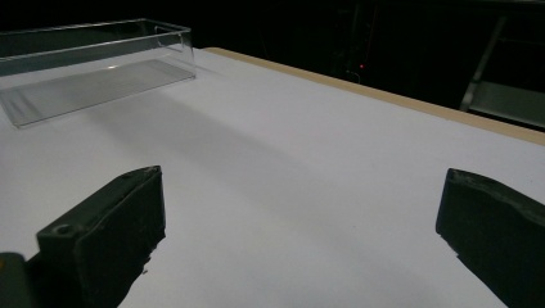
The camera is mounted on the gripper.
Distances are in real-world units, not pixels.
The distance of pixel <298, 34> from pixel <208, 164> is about 137.7 cm.
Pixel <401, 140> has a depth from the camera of 31.3 cm.
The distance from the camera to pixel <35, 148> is 29.3 cm.
